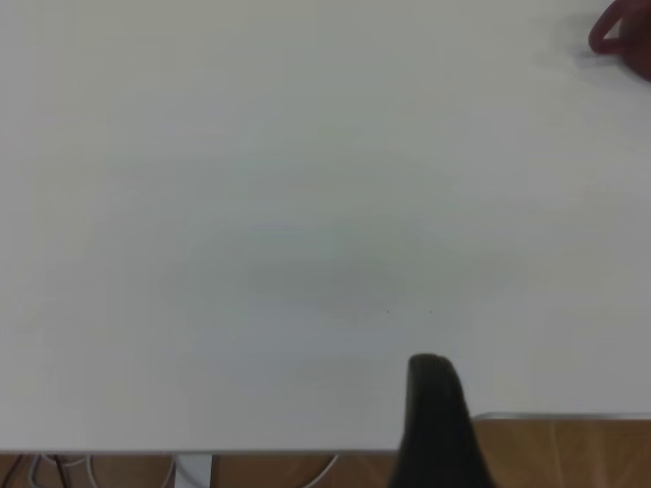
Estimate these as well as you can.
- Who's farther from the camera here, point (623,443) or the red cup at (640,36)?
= point (623,443)
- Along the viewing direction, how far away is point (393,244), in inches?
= 20.1
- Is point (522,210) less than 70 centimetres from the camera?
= yes
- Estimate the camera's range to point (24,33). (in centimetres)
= 59.6
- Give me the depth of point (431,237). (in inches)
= 20.2
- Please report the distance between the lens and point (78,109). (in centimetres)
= 56.2
